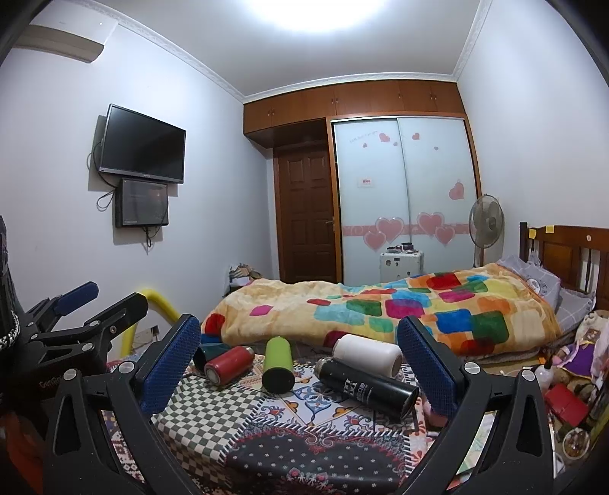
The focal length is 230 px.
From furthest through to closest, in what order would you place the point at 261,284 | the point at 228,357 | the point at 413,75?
the point at 413,75 → the point at 261,284 → the point at 228,357

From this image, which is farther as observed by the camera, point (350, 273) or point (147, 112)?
point (350, 273)

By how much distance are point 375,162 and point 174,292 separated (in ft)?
7.07

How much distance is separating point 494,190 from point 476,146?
54.6cm

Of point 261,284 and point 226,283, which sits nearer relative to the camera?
point 261,284

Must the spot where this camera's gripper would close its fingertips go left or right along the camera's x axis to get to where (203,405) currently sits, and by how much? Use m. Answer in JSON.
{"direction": "left", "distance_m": 0.182}

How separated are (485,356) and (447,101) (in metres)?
2.50

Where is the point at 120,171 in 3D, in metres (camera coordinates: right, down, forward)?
(-1.031, -0.468, 1.021)

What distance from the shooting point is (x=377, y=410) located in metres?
0.32

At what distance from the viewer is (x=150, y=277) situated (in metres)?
1.34

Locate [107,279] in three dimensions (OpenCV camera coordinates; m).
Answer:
(-1.097, 0.154, 1.023)

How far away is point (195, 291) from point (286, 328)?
1.29m

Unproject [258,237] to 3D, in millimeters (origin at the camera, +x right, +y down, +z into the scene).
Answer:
(-494, -184, 2913)

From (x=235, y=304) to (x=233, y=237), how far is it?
1.46 metres

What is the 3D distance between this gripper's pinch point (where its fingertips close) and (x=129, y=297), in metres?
0.12

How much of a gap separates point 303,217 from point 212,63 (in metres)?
2.20

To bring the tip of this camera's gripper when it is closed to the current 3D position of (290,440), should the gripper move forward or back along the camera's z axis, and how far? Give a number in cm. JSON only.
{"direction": "forward", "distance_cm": 14.7}

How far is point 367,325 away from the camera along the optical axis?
2.515 ft

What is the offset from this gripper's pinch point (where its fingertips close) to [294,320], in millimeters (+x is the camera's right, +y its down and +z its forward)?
(-15, 199, 667)

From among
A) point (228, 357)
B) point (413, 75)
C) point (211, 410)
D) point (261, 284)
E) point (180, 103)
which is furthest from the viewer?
point (413, 75)

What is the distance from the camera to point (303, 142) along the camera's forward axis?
2.94 meters

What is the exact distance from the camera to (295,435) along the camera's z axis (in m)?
0.29

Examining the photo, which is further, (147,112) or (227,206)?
(227,206)

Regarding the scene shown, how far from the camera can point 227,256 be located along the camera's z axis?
7.404 feet

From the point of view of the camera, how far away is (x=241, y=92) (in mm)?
2305

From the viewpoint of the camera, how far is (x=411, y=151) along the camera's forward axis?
6.584ft

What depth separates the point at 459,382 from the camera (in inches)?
2.45
